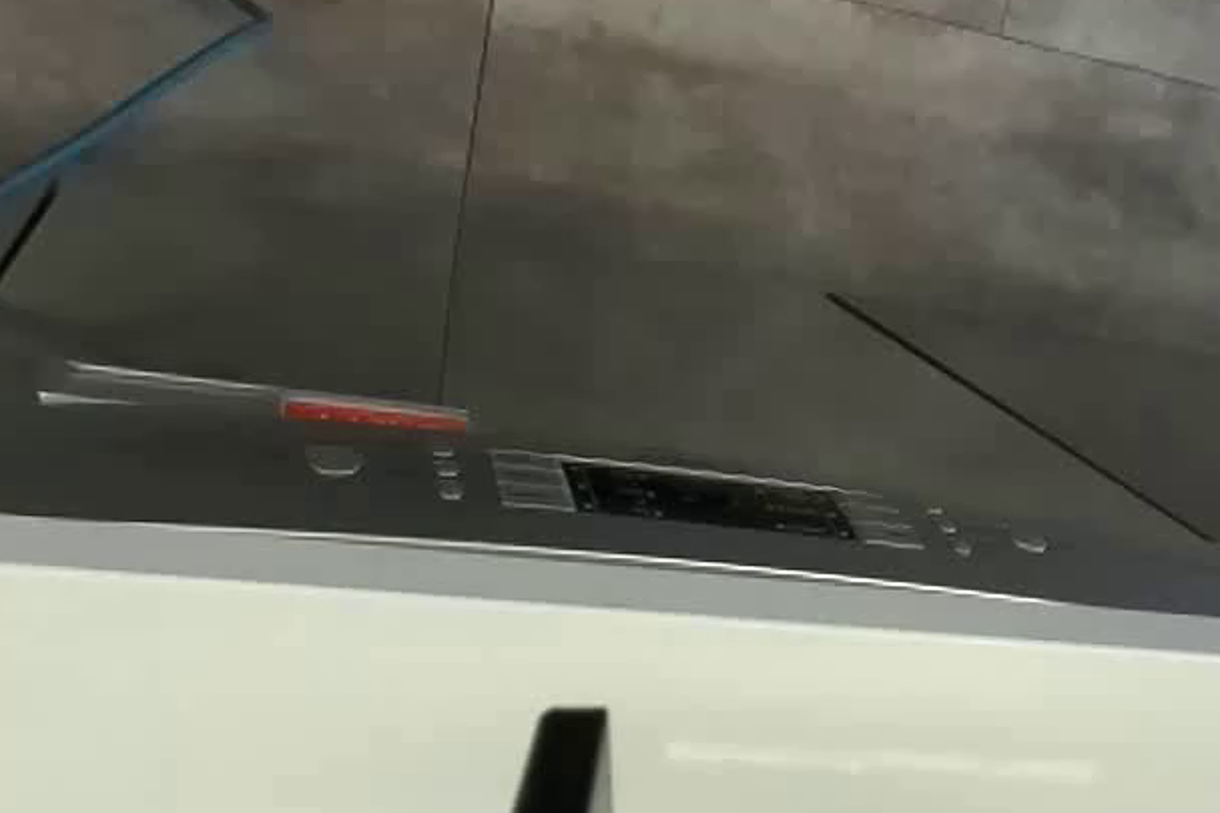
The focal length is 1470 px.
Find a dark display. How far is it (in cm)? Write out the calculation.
Pixel: (611, 488)
Opposite edges: (570, 485), (842, 514)
Size in the image = sqrt((842 - 570)^2 + (514 - 485)^2) = 274 px
True size ≈ 11.6 cm
Depth = focal length * true size / size in the image = 1470 * 11.6 / 274 = 62.2 cm
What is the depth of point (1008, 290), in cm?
145.0
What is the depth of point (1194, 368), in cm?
135.5
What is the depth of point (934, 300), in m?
1.43
